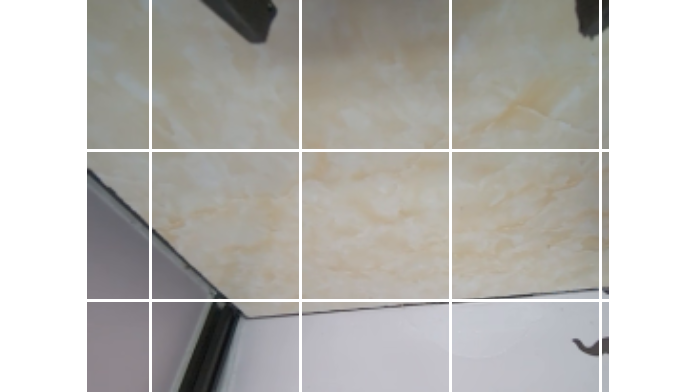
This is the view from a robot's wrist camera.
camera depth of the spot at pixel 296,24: 0.20 meters
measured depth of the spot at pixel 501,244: 0.32 meters
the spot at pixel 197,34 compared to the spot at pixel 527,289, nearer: the spot at pixel 197,34
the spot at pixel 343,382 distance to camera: 0.44 meters
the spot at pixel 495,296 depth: 0.40 meters
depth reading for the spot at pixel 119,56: 0.23 meters
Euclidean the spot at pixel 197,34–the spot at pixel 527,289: 0.41 meters
